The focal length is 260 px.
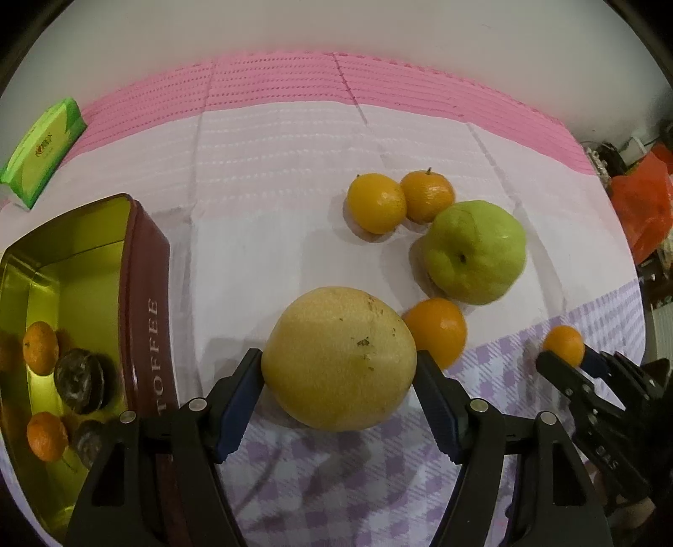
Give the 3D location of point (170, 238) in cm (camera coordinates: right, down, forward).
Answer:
(-10.8, -3.0, 14.1)

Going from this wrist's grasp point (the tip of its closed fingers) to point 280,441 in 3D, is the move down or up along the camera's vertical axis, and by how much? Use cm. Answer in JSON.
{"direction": "down", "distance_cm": 4.8}

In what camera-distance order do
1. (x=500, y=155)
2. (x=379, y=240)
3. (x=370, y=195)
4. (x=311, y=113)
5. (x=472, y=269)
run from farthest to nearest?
(x=500, y=155) > (x=311, y=113) > (x=379, y=240) > (x=370, y=195) > (x=472, y=269)

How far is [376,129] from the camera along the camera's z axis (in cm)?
20.4

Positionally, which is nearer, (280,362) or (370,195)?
(280,362)

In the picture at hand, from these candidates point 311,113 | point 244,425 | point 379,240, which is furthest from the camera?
point 311,113

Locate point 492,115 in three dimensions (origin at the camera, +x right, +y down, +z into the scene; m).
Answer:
(0.230, -0.249, 0.271)

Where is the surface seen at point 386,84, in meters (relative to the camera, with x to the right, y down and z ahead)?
(0.059, -0.240, 0.240)

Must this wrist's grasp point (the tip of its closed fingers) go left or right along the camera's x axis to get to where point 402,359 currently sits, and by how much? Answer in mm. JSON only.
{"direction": "right", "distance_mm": 25}

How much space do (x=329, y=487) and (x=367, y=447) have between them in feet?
0.107

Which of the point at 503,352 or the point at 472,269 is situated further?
the point at 503,352

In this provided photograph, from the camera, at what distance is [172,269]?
0.135 metres

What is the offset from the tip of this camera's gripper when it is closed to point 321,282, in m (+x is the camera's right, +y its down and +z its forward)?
(-0.009, -0.035, 0.018)

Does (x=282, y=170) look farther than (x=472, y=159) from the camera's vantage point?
No

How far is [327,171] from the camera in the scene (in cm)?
17.7

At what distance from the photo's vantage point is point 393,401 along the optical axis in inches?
3.63

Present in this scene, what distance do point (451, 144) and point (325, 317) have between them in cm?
23.5

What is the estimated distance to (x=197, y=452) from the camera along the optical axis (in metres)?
0.051

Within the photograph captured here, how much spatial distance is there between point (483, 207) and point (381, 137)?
130mm

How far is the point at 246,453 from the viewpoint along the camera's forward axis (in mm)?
111

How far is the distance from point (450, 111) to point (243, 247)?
29.1 cm

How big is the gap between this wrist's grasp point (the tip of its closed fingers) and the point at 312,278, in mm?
45

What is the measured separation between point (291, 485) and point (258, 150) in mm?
226

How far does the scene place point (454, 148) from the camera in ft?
0.715

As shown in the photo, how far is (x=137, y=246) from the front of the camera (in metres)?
0.098

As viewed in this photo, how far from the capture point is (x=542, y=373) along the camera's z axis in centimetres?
13.0

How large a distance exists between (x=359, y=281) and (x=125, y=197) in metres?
0.143
